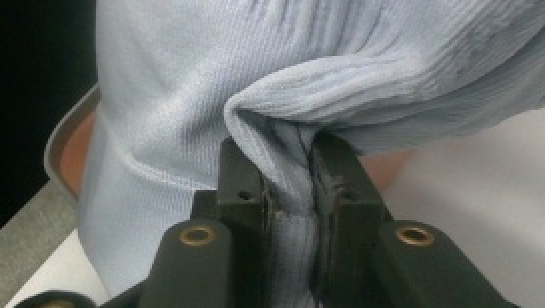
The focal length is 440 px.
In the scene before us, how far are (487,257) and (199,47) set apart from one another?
20.6 centimetres

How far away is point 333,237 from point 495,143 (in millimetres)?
229

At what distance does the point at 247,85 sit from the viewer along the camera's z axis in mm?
102

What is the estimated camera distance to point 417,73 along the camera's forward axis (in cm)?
9.0

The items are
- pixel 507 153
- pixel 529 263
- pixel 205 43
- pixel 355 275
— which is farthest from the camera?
pixel 507 153

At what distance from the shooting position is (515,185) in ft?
0.837

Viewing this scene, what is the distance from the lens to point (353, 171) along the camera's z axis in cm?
8.9

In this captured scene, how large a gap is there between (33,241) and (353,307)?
1.471 metres

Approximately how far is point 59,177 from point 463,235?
0.250 metres

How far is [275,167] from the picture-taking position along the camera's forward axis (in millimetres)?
92

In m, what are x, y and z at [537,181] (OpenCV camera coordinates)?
(0.146, 0.015, 0.252)

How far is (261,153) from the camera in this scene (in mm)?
94

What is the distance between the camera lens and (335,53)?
0.098m

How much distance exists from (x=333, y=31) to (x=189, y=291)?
0.063 m

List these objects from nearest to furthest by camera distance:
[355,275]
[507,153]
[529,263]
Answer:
[355,275] → [529,263] → [507,153]

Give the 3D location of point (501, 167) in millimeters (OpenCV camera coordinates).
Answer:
(132, 7, 263)

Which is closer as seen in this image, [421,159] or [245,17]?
[245,17]

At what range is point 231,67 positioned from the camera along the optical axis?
10.0 centimetres

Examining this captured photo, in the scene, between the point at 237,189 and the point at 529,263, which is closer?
the point at 237,189

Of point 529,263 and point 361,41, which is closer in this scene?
point 361,41

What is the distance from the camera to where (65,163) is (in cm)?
29.7

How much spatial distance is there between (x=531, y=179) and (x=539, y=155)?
0.054ft

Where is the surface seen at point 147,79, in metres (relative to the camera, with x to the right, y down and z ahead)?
(-0.036, -0.022, 0.123)
